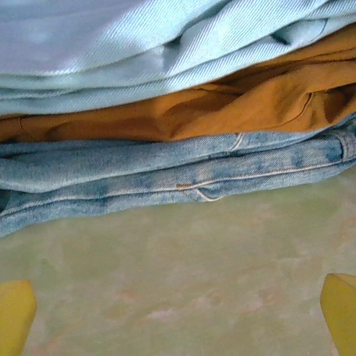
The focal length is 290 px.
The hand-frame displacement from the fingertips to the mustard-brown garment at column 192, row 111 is 1.1 centimeters right, 3.3 centimeters up and 11.9 centimeters forward.
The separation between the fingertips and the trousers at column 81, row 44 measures 13.4 centimeters.
